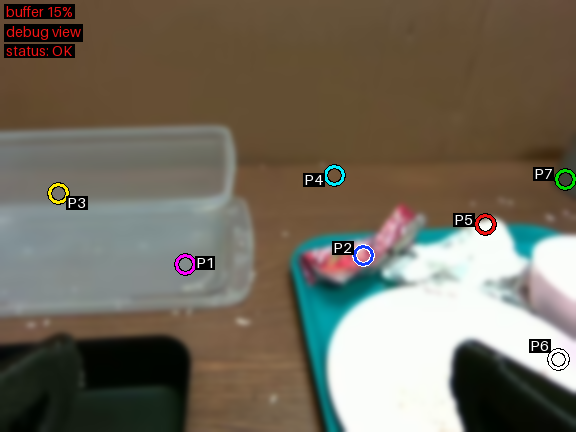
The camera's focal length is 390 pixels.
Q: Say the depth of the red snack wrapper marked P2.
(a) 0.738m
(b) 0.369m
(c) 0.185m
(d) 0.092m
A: b
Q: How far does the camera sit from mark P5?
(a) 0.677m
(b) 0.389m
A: b
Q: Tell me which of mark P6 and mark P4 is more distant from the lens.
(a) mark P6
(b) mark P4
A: b
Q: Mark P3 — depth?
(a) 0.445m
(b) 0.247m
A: a
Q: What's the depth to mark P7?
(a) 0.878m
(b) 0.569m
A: b
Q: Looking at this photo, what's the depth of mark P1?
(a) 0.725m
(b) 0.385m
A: b
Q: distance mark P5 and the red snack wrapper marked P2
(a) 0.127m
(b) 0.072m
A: a
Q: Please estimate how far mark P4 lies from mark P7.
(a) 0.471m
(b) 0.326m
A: b
